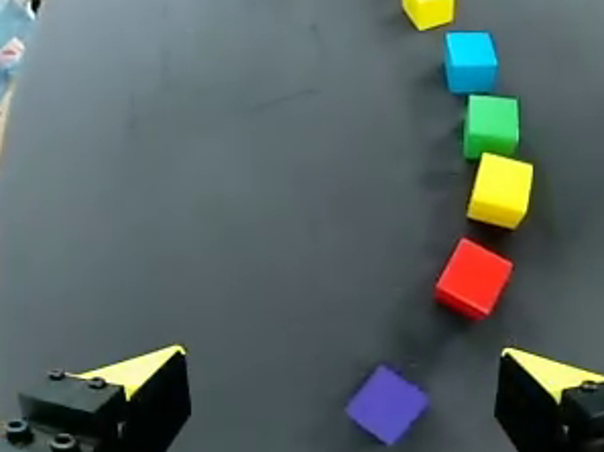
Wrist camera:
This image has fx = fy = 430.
Which is the more distant of the spot at (480, 149) and the purple cube @ (383, 402)?
a: the purple cube @ (383, 402)
b: the spot at (480, 149)
b
What is the depth value of the spot at (222, 29)?
a: 8.1 centimeters
b: 34.6 centimeters
c: 16.7 centimeters
d: 3.9 centimeters
b
Tell me the distance from the viewpoint to the spot at (550, 188).
a: 23.4 centimeters
b: 7.1 centimeters
c: 12.9 centimeters
a
How far off is the spot at (204, 365) from whoever took this picture?
a: 12.1 centimeters
b: 25.0 centimeters
c: 5.9 centimeters
d: 51.4 centimeters
b
What depth would a depth sensor at the camera report for the spot at (419, 227)?
a: 2.7 centimeters
b: 5.6 centimeters
c: 11.8 centimeters
d: 24.8 centimeters
d
what is distance of the spot at (190, 70) to the camera
a: 15.5 centimeters
b: 33.7 centimeters
b
Any idea how far the purple cube @ (383, 402) is from the spot at (419, 227)?
a: 10.6 centimeters
b: 17.0 centimeters
c: 6.6 centimeters
a
